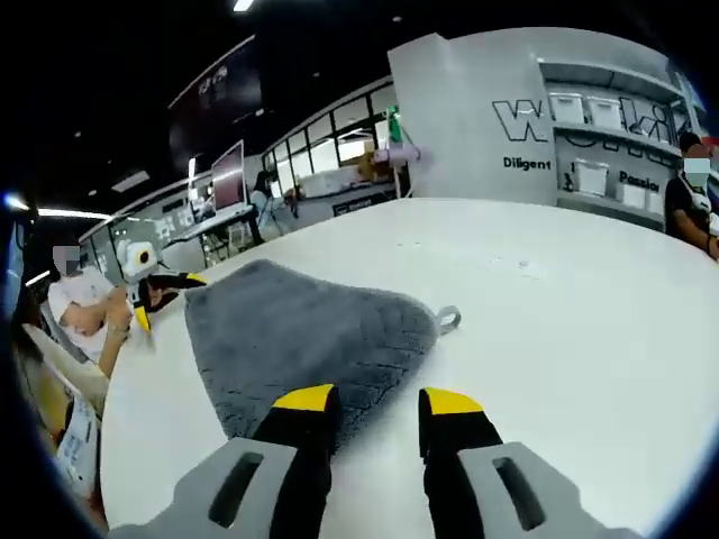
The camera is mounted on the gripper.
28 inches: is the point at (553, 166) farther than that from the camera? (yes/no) Yes.
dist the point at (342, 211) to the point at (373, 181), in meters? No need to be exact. 0.67 meters.
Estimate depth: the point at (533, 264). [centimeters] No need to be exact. 29 centimeters.
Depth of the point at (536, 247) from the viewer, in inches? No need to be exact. 14 inches.
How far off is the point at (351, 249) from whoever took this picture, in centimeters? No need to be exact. 48 centimeters.
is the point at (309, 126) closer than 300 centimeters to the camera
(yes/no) No.
